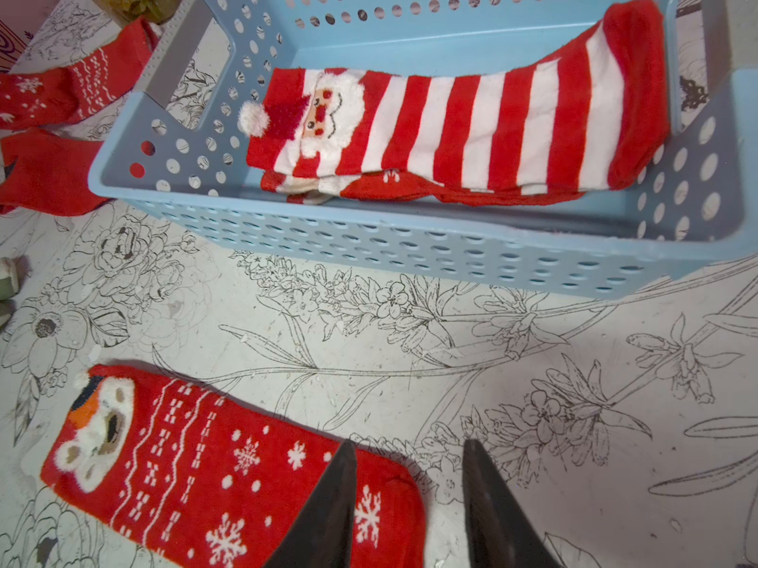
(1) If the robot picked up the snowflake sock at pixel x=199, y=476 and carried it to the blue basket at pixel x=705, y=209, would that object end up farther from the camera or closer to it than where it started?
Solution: Closer.
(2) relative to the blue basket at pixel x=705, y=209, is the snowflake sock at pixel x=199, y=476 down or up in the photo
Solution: Down.
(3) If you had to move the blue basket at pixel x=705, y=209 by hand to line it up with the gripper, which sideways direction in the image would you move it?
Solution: Left.
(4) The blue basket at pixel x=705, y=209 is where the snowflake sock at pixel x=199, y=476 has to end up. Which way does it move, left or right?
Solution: Right.
